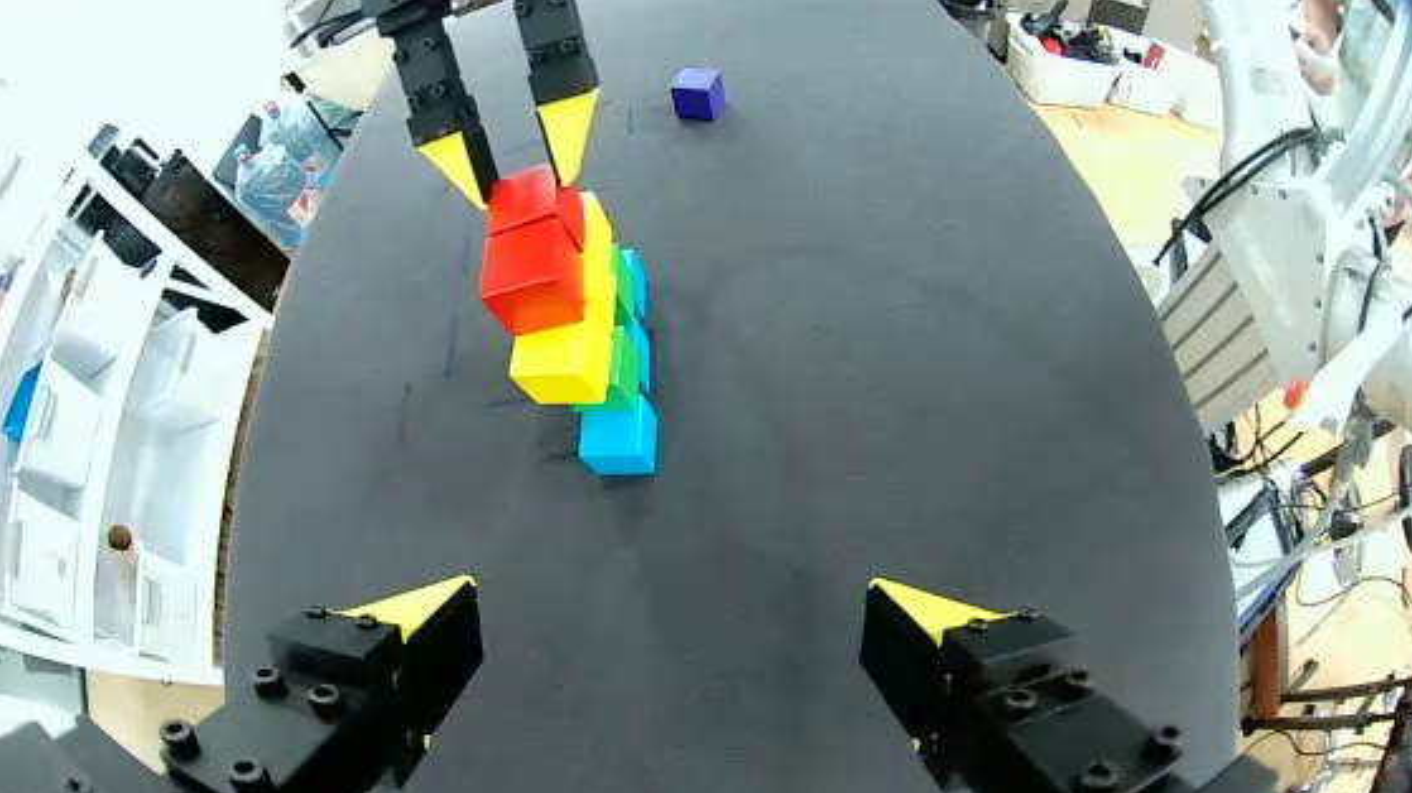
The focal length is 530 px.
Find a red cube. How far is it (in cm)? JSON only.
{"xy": [529, 261], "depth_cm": 18.1}
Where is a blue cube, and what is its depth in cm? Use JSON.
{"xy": [620, 438], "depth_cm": 24.0}
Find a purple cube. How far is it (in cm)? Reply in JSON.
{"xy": [698, 89], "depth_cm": 34.2}
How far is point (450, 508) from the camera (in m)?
0.277
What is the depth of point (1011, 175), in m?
0.297
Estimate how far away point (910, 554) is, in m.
0.221
